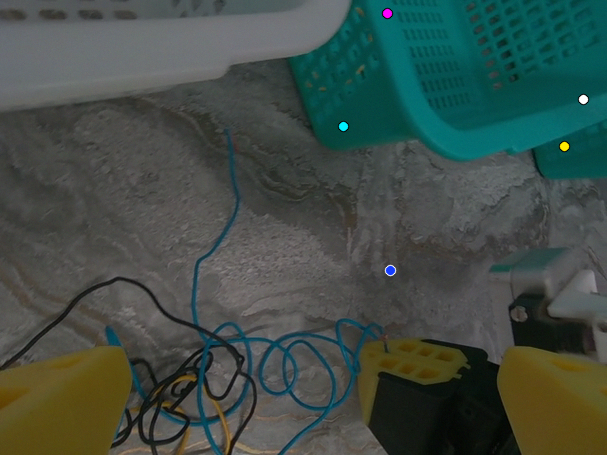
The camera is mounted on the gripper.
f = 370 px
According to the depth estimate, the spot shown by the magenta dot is 14 cm from the camera.
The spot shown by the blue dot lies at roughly 26 cm from the camera.
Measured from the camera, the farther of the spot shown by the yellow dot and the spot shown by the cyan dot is the spot shown by the yellow dot.
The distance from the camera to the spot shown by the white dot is 22 cm.
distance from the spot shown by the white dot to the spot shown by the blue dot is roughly 16 cm
